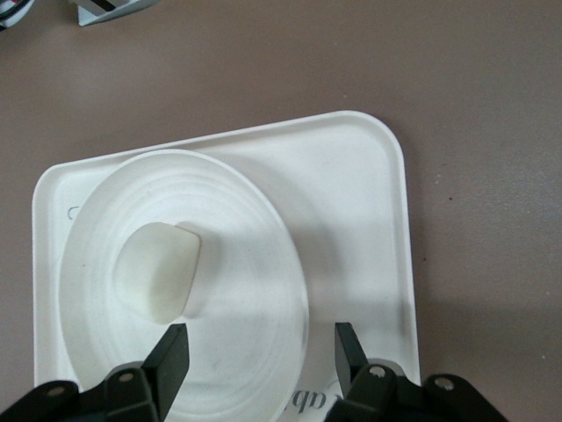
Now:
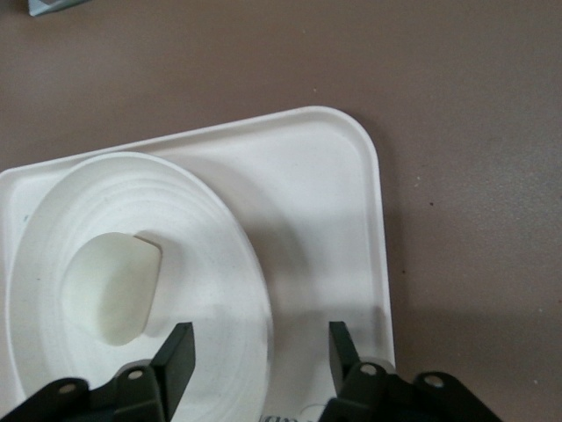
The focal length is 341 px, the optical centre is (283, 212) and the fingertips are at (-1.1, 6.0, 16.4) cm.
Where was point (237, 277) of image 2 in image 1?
[273, 265]
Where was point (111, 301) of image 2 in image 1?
[159, 282]
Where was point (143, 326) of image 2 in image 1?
[182, 308]
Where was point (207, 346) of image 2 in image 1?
[243, 326]
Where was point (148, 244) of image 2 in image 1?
[189, 234]
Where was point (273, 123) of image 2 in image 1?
[307, 125]
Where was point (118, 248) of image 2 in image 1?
[164, 235]
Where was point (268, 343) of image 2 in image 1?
[304, 328]
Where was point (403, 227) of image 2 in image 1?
[424, 219]
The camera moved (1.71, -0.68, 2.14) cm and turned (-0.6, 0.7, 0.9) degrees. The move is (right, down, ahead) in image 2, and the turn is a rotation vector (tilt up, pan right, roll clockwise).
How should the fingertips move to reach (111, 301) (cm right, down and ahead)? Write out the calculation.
Same point in image 1: (159, 282)
Lens distortion: small
Without the rotation = (159, 282) rotated by (0.6, -0.7, -0.9) degrees = (156, 281)
Shift in x = 156 - 111 = 45 px
Pixels from centre = 156 - 283 = -127 px
Depth = (focal length × move right - pixels from centre × move ahead) / shift = (341 × 1.71 - (-127) × 2.14) / 45 = (583.11 - (-271.78)) / 45 = 854.89 / 45 = 19.0 cm
Right of the camera = (x - centre x) × depth / focal length = (111 - 283) × 19.0 / 341 = -9.6 cm
Down from the camera = (y - centre y) × depth / focal length = (301 - 212) × 19.0 / 341 = 5.0 cm
From the fingertips = (right, down, depth) - fingertips = (-9.6, 5.0, 19.0) - (-1.1, 6.0, 16.4) = (-8.5, -1.0, 2.6) cm
Would the fingertips close on that exact spot? no
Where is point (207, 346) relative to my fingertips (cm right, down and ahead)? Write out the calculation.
Same point in image 1: (243, 326)
Lens distortion: small
Without the rotation = (243, 326) rotated by (0.6, -0.7, -0.9) degrees = (241, 323)
Shift in x = 241 - 207 = 34 px
Pixels from centre = 241 - 283 = -42 px
Depth = (focal length × move right - pixels from centre × move ahead) / shift = (341 × 1.71 - (-42) × 2.14) / 34 = (583.11 - (-89.88)) / 34 = 672.99 / 34 = 19.8 cm
Right of the camera = (x - centre x) × depth / focal length = (207 - 283) × 19.8 / 341 = -4.4 cm
Down from the camera = (y - centre y) × depth / focal length = (346 - 212) × 19.8 / 341 = 7.8 cm
From the fingertips = (right, down, depth) - fingertips = (-4.4, 7.8, 19.8) - (-1.1, 6.0, 16.4) = (-3.3, 1.8, 3.4) cm
Would the fingertips close on that exact spot? no
